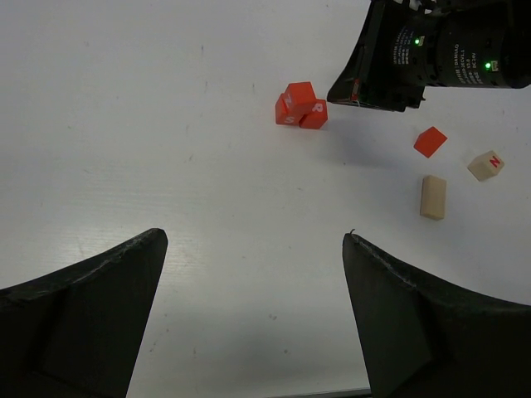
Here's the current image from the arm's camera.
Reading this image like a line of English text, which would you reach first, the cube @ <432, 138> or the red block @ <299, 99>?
the red block
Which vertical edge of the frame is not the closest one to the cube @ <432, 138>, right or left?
left
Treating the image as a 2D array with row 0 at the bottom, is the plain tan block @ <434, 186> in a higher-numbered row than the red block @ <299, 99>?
no
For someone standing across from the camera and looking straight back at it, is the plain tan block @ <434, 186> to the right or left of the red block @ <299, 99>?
left
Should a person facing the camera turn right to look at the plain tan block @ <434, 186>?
no
